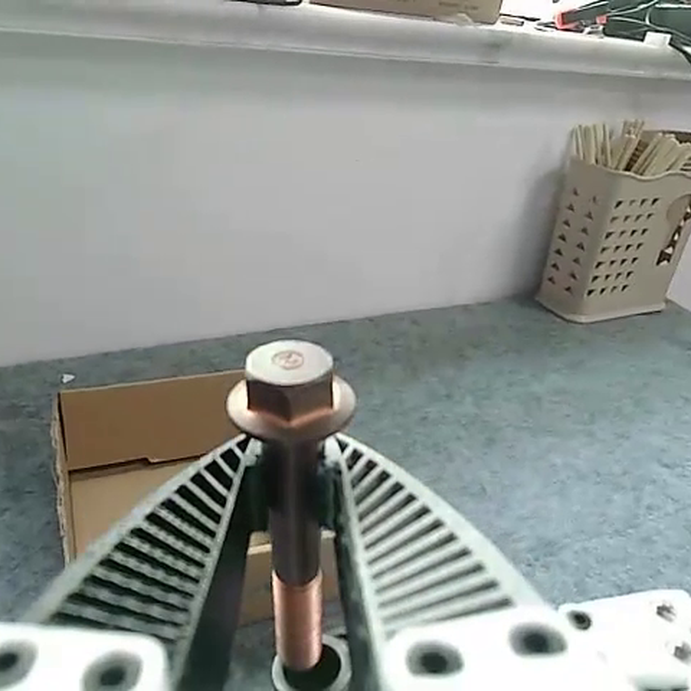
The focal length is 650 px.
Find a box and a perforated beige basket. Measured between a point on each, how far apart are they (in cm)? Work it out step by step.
Box: pixel (124, 438), depth ~ 40.9 cm
Perforated beige basket: pixel (624, 223), depth ~ 65.5 cm
Difference in the image plane ~ 46.7 cm
Depth difference = 65.5 - 40.9 = 24.6 cm
Straight-line distance = sqrt(difference in the image plane**2 + depth difference**2) = sqrt(46.7**2 + 24.6**2) = 52.8 cm
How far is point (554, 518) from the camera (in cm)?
41.7
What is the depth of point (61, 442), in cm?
37.5
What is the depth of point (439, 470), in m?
0.448
